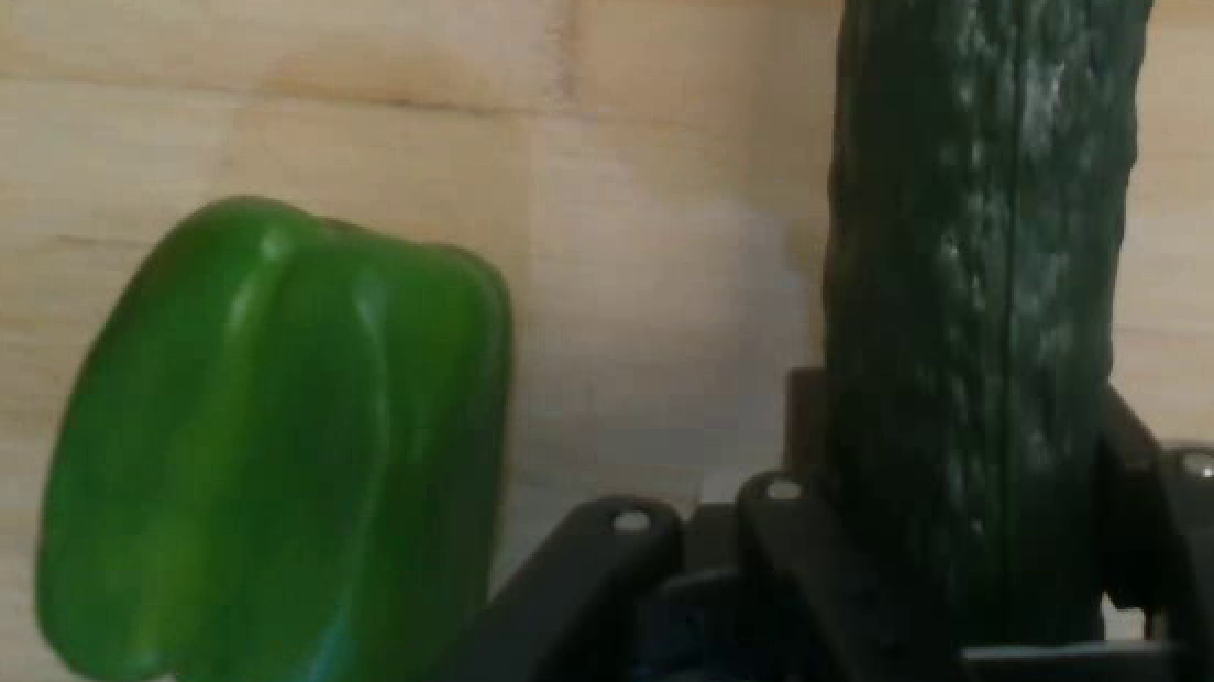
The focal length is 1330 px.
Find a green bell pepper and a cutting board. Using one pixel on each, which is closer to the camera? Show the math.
Green bell pepper: pixel (273, 458), depth: about 20.0 cm
Cutting board: pixel (438, 23), depth: about 26.6 cm
Depths: 20.0 < 26.6
Answer: green bell pepper
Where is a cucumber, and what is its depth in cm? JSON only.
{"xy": [999, 174], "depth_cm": 14.5}
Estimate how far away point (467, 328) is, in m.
0.21
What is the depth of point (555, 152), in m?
0.26
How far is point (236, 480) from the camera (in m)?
0.20
